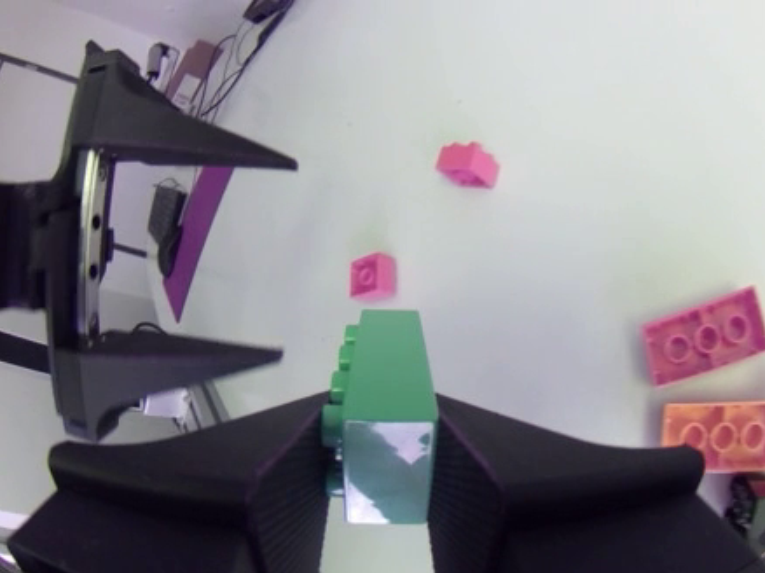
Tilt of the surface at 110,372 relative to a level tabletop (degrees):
64°
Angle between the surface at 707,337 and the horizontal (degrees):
5°
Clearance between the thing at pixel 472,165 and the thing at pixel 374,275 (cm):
7.5 centimetres
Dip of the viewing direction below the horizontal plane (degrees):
43°
